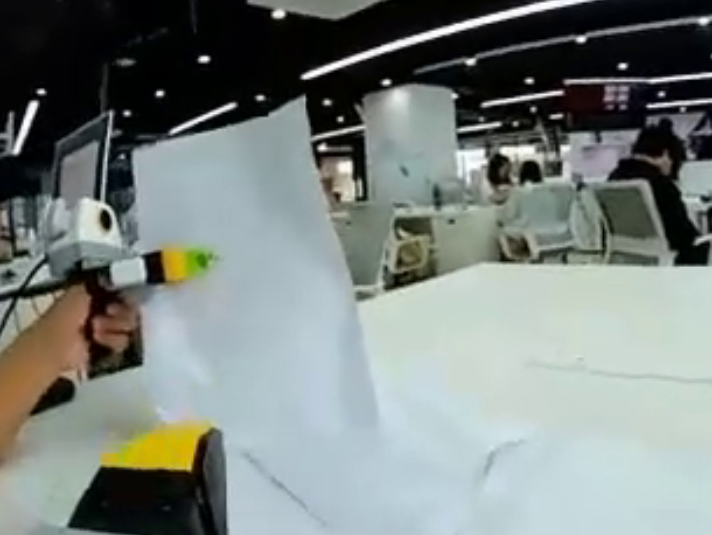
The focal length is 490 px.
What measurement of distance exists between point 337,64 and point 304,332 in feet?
18.407

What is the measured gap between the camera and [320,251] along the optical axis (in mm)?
437

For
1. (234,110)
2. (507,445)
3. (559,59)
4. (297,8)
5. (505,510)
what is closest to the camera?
(505,510)

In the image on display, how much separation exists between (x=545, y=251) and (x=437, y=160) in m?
2.578

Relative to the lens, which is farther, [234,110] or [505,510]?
[234,110]

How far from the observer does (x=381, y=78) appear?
592.7cm

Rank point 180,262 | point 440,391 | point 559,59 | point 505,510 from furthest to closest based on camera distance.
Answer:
point 559,59
point 440,391
point 180,262
point 505,510

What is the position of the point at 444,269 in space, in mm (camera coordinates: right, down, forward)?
(703, 20, 3866)

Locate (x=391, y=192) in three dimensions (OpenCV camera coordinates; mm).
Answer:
(412, -891, 5844)

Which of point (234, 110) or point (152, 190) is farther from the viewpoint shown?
point (234, 110)

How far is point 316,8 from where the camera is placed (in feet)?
11.710

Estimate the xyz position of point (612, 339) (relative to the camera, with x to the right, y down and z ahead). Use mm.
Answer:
(322, 100, 564)

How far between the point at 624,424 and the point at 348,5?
12.810ft

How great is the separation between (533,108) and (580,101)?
272.3 cm

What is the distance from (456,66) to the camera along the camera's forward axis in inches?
223.04

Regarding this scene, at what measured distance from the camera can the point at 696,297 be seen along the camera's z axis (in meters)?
0.659

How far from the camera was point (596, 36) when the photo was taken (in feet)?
16.005

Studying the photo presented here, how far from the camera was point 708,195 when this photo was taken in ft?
8.265

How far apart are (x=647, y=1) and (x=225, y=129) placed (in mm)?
5206

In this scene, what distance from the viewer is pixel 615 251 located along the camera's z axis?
7.431 ft

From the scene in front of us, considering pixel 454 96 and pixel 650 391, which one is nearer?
pixel 650 391

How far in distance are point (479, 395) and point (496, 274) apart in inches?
26.32

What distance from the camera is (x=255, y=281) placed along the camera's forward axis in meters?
0.440
